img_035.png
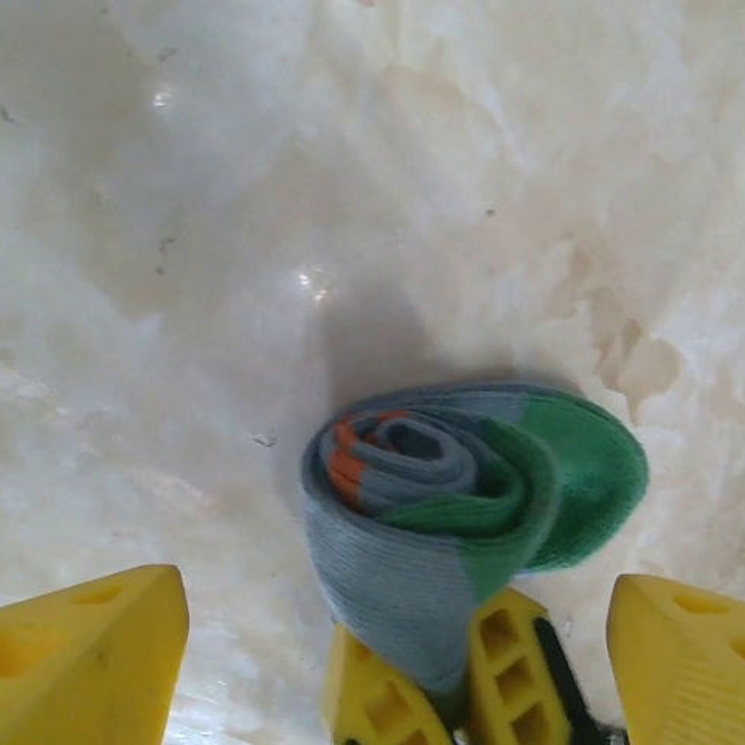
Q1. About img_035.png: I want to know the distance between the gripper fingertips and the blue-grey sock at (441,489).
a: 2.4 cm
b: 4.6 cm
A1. b

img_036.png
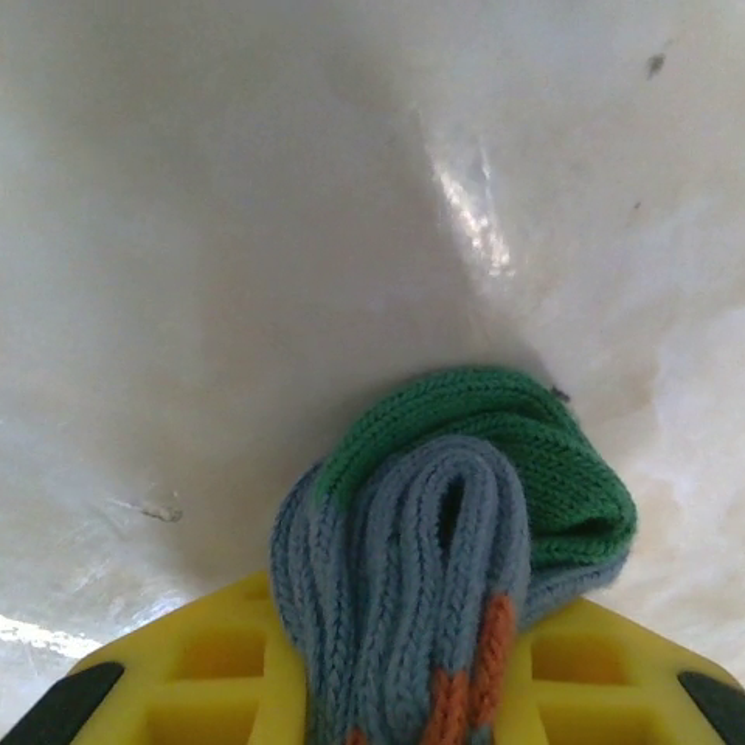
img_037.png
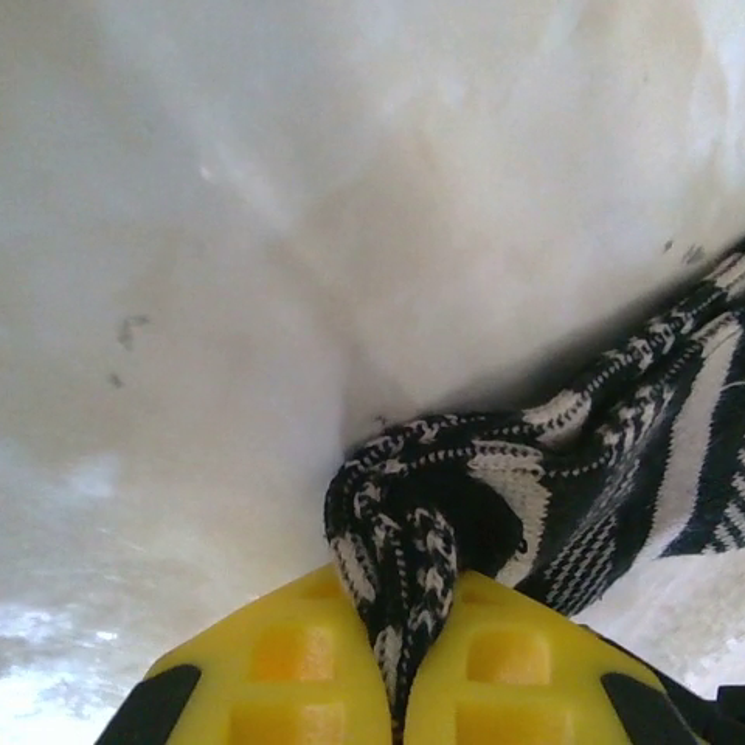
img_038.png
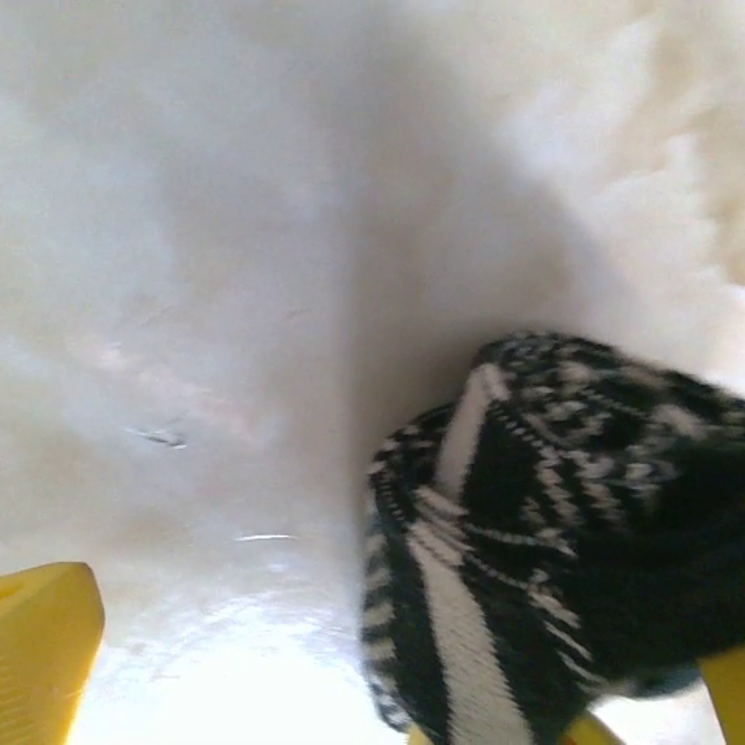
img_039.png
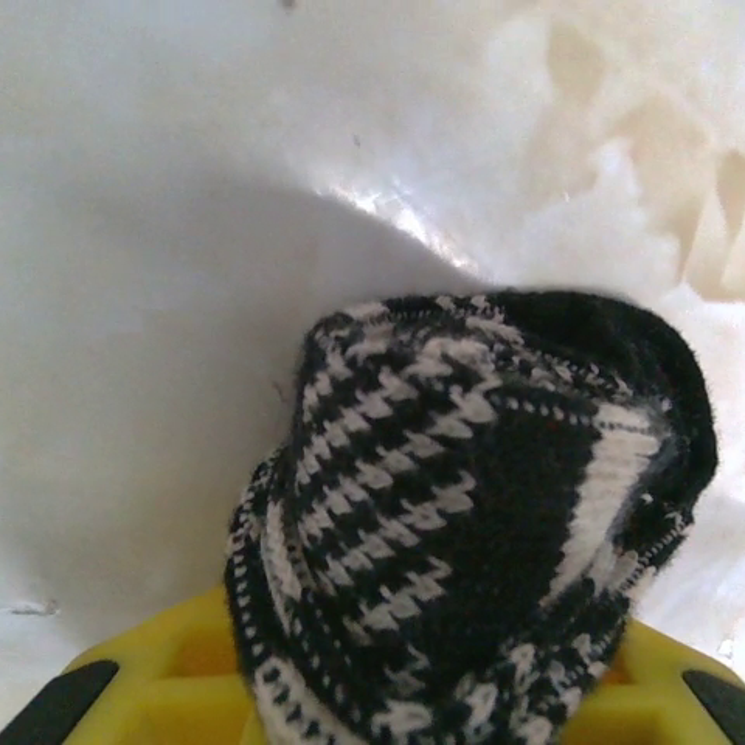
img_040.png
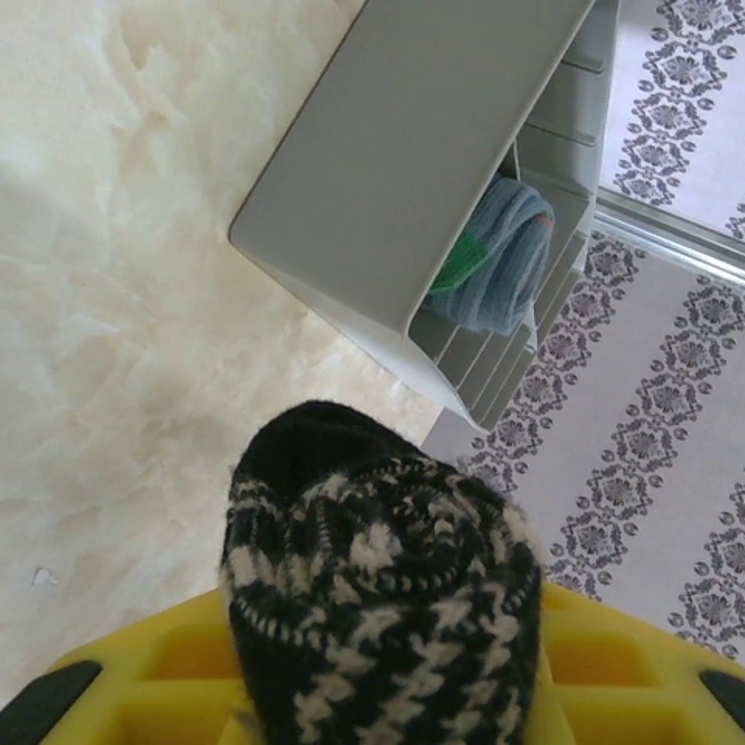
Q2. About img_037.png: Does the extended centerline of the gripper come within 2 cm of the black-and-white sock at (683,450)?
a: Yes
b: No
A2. b

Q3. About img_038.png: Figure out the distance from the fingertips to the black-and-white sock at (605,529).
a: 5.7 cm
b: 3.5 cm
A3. b

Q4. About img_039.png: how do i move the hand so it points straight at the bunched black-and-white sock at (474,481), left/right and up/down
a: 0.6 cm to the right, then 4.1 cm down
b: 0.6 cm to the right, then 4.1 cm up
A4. b

